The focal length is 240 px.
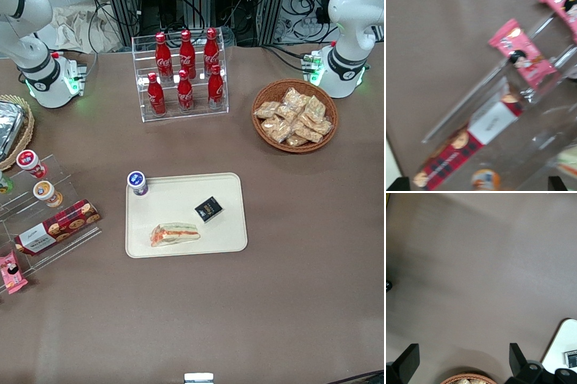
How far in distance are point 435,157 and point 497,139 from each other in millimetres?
141

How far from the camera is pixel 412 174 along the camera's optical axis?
0.55 meters

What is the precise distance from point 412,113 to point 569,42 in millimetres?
361

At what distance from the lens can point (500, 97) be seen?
0.40 meters

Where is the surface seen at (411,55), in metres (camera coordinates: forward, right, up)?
(0.493, -0.144, 0.082)

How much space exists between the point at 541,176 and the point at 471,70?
27.7 centimetres

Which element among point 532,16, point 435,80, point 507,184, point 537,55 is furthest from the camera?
point 507,184

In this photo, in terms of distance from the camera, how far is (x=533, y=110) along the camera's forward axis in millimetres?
490

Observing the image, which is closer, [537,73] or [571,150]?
[571,150]

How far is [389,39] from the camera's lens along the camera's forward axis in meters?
0.49

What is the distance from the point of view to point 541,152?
0.51 m

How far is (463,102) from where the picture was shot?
0.50 m

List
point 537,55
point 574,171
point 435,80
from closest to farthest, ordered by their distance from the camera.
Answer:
point 574,171 < point 537,55 < point 435,80

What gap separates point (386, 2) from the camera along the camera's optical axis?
1.562ft

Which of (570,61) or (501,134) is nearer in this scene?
(570,61)

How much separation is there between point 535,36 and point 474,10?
0.428 feet

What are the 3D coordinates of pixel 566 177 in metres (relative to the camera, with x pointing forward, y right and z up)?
(0.405, 0.150, -0.146)

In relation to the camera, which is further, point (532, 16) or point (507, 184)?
point (507, 184)

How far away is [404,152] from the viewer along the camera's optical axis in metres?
0.54

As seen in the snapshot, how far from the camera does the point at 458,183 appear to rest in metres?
0.54

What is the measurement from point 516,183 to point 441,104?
24.4 centimetres

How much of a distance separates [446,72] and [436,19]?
10.7 centimetres

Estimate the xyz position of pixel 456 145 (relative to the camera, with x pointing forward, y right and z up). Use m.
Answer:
(0.409, -0.043, -0.086)
